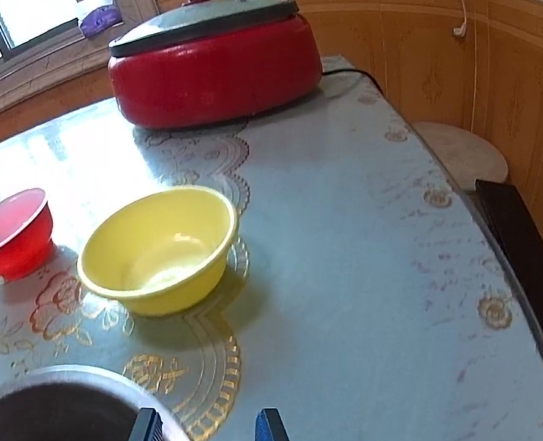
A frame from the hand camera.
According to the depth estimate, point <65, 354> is 23 cm from the camera.
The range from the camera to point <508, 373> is 18 cm.
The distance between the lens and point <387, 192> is 33 cm.
